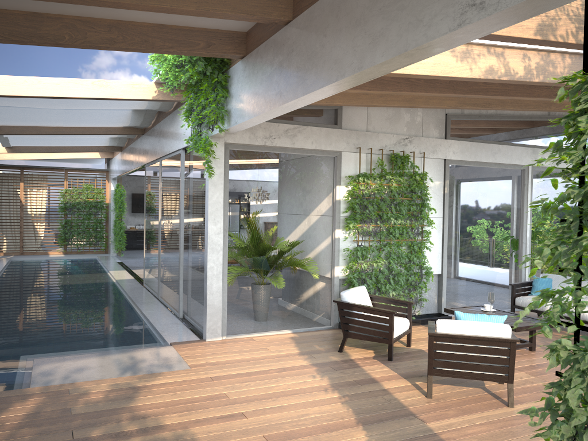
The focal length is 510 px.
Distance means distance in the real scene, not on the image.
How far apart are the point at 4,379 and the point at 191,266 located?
3.06m

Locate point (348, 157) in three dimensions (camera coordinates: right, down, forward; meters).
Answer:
(0.83, -0.95, 7.66)

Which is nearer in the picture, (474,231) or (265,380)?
(265,380)

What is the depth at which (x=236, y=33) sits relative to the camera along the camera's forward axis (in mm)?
5432

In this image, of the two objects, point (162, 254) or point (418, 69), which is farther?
point (162, 254)

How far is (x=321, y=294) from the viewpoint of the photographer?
7551 mm

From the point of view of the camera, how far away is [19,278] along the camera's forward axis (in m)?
12.7

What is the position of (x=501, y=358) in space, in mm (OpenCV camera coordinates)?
(1910, 1274, 4699)

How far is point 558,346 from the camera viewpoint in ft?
6.82

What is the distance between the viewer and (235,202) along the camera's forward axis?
6.94 m

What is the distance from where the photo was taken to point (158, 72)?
6.94 meters

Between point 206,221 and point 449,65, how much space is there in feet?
11.7

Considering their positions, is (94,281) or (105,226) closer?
(94,281)

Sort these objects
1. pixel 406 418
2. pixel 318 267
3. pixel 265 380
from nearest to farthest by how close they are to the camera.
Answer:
pixel 406 418
pixel 265 380
pixel 318 267

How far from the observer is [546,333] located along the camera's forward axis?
7.13 ft

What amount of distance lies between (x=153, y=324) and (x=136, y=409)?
345cm

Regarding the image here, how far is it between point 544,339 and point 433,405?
3.42 metres

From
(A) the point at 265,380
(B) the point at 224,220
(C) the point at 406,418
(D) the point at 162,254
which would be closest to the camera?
(C) the point at 406,418

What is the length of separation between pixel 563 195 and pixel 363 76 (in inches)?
70.1

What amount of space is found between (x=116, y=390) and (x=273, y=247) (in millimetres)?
2985

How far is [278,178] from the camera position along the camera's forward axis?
284 inches

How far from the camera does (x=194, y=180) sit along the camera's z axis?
778 centimetres

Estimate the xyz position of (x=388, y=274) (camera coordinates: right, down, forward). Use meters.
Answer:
(1.44, 0.82, 7.76)
